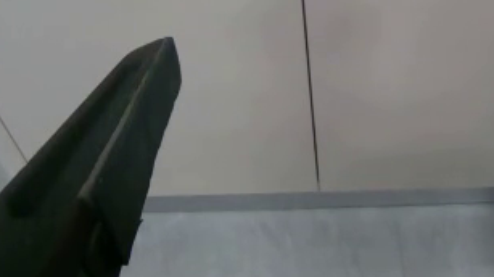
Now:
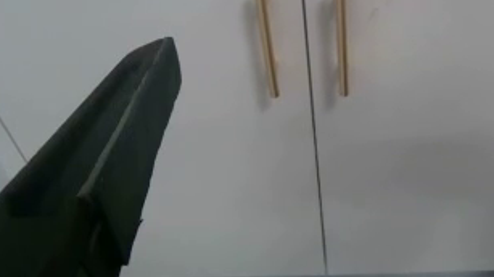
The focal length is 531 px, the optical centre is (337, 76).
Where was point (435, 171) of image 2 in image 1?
[451, 36]
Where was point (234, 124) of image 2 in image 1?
out of view
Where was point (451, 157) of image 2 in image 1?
[471, 14]
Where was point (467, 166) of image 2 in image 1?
[490, 29]
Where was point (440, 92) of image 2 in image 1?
out of view
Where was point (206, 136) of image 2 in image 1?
out of view
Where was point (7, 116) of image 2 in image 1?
out of view
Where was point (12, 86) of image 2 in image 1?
out of view
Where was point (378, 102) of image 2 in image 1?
out of view
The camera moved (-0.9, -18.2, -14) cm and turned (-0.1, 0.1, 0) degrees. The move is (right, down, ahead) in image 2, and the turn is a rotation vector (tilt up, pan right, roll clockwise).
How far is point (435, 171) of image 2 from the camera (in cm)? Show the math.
Same point in image 1: (451, 36)
Lens distortion: small
Corrected for the turn = (451, 36) rotated by (0.1, -0.1, 0) degrees = (450, 35)
Parallax in y = 35 - 171 = -136 px
Pixels from centre = 35 - 76 = -41 px
Depth = (focal length · move down - pixels from centre · move ahead) / parallax = (531 · (-18.2) - (-41) · (-14)) / (-136) = (-9664.2 - 574) / (-136) = -10238.2 / (-136) = 75.3 cm
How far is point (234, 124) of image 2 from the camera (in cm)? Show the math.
Same point in image 1: out of view, so can't triangulate
Depth ≈ 67.3 cm
